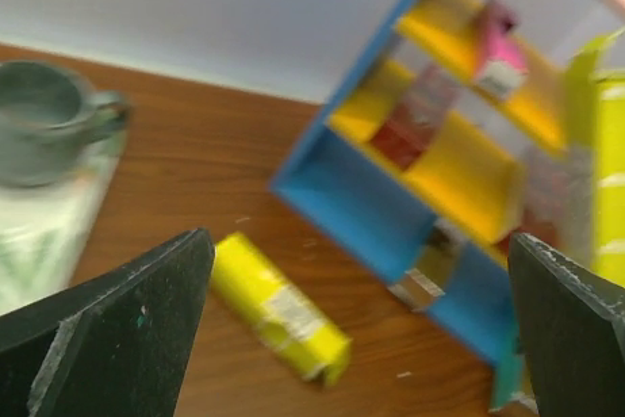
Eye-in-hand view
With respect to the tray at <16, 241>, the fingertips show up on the right side of the frame.
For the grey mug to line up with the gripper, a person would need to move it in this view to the right.
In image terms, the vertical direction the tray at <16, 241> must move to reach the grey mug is up.
